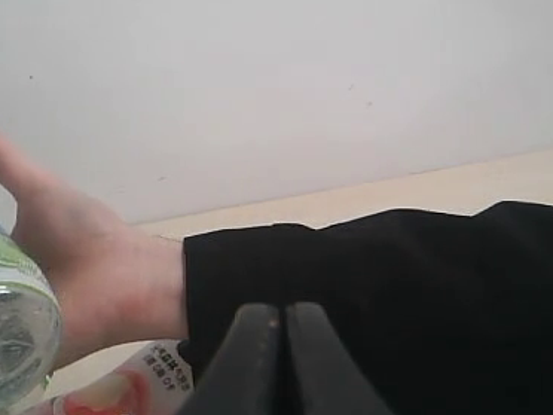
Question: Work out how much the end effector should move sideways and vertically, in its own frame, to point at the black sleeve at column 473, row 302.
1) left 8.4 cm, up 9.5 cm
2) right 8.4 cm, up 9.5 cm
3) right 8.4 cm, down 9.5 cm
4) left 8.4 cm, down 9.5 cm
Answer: 3) right 8.4 cm, down 9.5 cm

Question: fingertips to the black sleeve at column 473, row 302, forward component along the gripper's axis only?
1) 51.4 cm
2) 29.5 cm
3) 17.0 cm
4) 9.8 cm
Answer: 3) 17.0 cm

